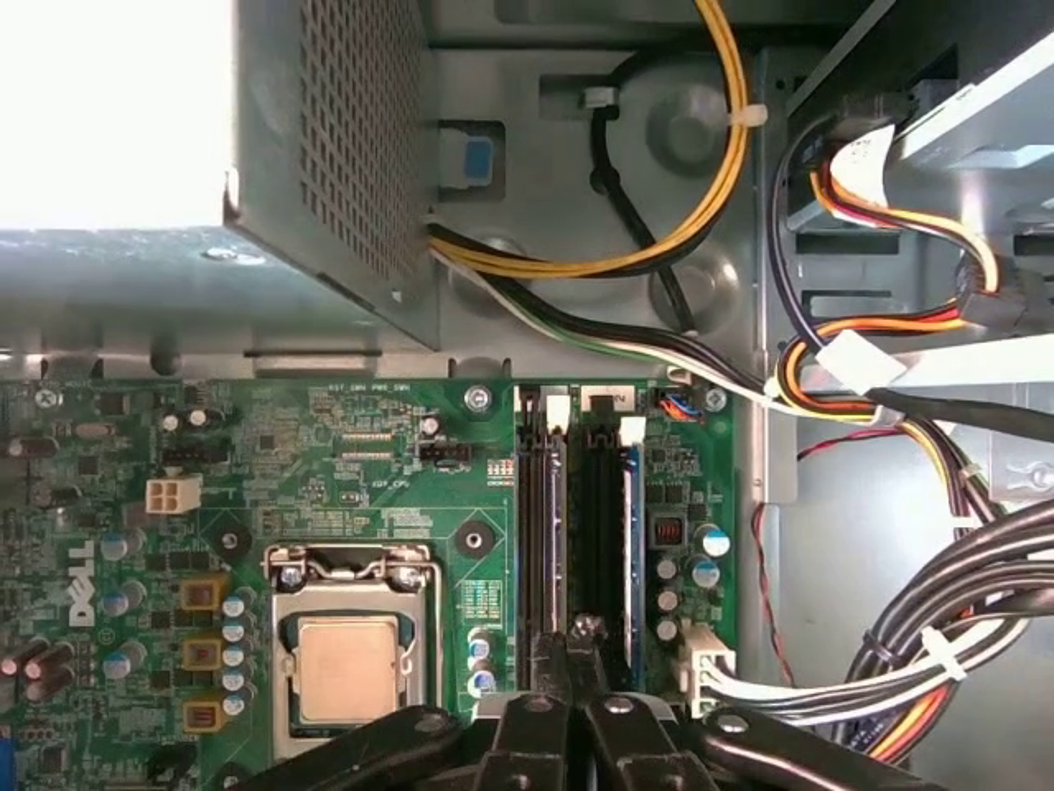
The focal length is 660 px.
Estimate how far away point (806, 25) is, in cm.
19.2
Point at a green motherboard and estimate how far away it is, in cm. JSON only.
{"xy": [364, 445], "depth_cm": 20.0}
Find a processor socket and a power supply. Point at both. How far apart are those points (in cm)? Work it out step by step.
Processor socket: at (345, 659), depth ≈ 19.4 cm
Power supply: at (198, 149), depth ≈ 5.8 cm
Offset across the image ≈ 10.2 cm
Depth offset = 19.4 - 5.8 = 13.6 cm
Straight-line distance = sqrt(offset across the image^2 + depth offset^2) = sqrt(10.2^2 + 13.6^2) = 17.0 cm
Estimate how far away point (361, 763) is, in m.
0.084
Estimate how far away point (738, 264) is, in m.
0.210
